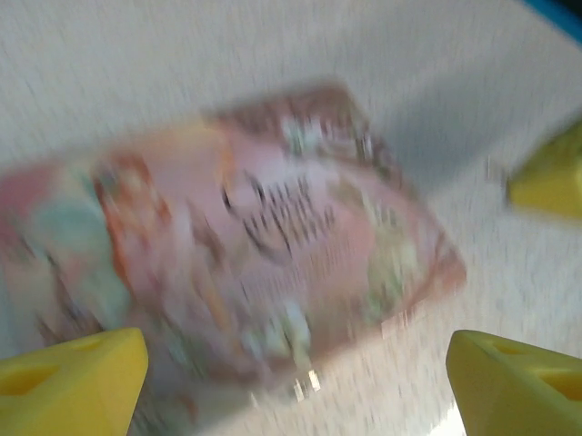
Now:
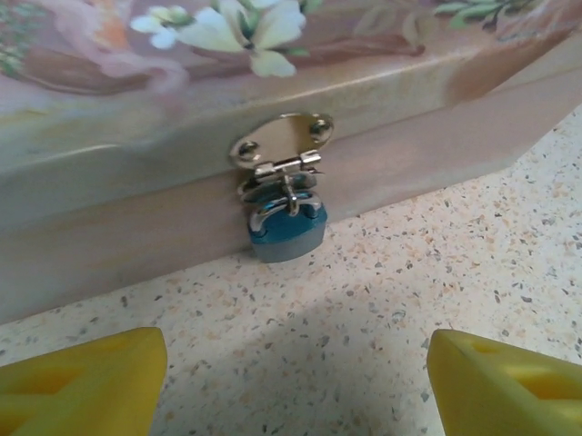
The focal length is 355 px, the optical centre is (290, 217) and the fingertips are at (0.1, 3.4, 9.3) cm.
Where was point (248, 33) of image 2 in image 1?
[289, 341]
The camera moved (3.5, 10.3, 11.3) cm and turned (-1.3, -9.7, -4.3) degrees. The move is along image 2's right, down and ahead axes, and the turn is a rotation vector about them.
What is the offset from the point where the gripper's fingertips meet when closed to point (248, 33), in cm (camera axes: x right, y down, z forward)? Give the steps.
Same point in image 1: (289, 341)
Lens distortion: small
Corrected for the turn = (289, 341) rotated by (1.3, 9.7, 4.3) degrees = (340, 335)
Shift in y = 335 − 33 = 302 px
Pixels from centre = 335 − 217 = 118 px
Depth = (focal length × move down − pixels from centre × move ahead) ÷ shift = (355 × 10.3 − 118 × 11.3) ÷ 302 = (3656.5 − 1333.4) ÷ 302 = 2323.1 ÷ 302 = 7.7 cm
Right of the camera = (x − centre x) × depth ÷ focal length = (248 − 290) × 7.7 ÷ 355 = -0.9 cm
Down from the camera = (y − centre y) × depth ÷ focal length = (33 − 217) × 7.7 ÷ 355 = -4.0 cm
Offset = (right, down, depth) − fingertips = (-0.9, -4.0, 7.7) − (0.1, 3.4, 9.3) = (-1.0, -7.4, -1.6) cm
Between the fingers? no
